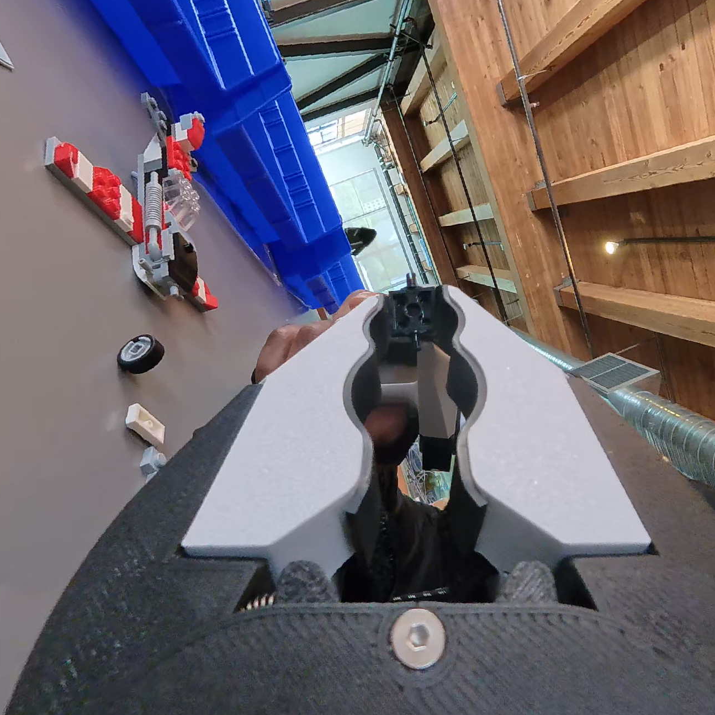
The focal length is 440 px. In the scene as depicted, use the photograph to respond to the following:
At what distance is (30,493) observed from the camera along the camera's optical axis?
12.2 cm

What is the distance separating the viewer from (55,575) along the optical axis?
11.9cm

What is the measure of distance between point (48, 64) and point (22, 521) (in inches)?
8.18

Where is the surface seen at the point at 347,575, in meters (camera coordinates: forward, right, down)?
(0.292, -0.003, 0.137)

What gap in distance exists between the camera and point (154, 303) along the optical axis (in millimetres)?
225

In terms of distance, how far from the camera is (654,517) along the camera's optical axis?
63 millimetres

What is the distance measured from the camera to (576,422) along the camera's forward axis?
0.261ft

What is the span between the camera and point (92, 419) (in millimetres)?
153

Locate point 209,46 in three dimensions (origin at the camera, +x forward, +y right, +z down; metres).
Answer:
(0.381, -0.119, -0.261)

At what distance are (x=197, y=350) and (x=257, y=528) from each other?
0.20 meters

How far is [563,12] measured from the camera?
3.53m

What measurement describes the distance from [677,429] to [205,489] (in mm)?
3511

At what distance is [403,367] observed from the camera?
0.611 ft

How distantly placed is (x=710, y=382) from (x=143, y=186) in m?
4.58

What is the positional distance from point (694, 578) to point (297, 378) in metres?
0.08

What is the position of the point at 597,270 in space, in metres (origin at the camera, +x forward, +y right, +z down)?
(4.550, 2.685, -0.972)

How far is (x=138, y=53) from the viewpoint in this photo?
0.34 meters

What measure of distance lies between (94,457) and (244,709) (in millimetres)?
118
